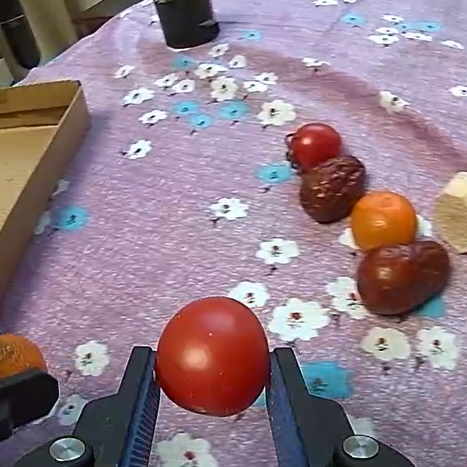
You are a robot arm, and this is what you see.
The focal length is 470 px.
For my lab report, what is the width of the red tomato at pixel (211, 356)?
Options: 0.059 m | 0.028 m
0.028 m
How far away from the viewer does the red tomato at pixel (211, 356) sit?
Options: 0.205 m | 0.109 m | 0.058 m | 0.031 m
0.109 m
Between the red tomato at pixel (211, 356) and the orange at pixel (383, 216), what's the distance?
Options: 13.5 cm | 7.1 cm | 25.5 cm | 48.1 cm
13.5 cm
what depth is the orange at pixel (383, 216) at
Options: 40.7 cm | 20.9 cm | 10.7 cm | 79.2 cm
20.9 cm
